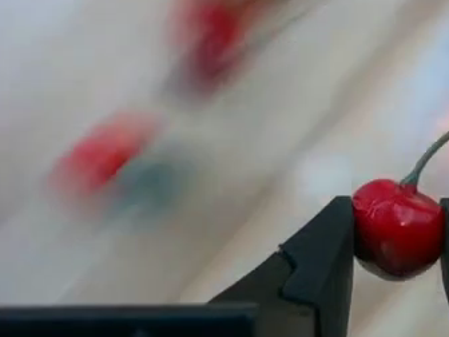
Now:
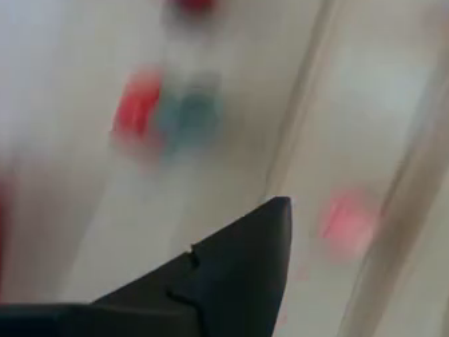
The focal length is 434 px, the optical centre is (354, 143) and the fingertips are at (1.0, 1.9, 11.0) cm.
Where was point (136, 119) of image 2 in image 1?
[98, 168]
